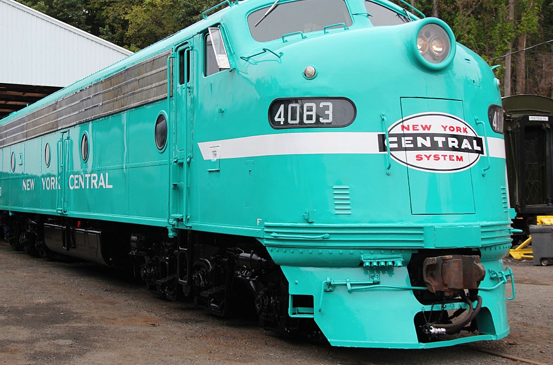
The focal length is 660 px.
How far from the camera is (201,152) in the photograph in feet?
24.6

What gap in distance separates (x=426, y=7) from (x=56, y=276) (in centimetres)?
2196

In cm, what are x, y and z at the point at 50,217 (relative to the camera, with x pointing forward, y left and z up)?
(1446, 496, -76)

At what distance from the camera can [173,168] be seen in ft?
26.4

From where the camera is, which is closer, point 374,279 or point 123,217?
point 374,279

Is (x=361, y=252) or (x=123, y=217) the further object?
(x=123, y=217)

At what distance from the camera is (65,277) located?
12536 mm

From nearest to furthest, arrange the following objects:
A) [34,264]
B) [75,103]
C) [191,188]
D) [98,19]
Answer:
1. [191,188]
2. [75,103]
3. [34,264]
4. [98,19]

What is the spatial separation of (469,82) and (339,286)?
2.46 metres

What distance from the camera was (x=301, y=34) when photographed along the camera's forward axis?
695cm

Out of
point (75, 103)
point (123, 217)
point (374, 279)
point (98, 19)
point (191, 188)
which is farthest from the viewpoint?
point (98, 19)

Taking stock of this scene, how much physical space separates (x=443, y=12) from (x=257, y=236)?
2293 centimetres

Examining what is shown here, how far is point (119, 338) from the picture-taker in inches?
287

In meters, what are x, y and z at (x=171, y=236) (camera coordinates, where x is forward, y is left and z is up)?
(8.05, 1.28, -0.65)

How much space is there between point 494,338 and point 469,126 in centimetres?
209

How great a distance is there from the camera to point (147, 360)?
20.7 feet

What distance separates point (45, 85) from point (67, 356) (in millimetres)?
14735

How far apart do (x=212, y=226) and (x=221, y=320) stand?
167 cm

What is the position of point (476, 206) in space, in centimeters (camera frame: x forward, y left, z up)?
(650, -196, -24)

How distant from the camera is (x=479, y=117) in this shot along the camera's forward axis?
265 inches

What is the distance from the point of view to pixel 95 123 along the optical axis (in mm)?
10918

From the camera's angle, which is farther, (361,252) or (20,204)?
(20,204)

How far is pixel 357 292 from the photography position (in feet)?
20.0
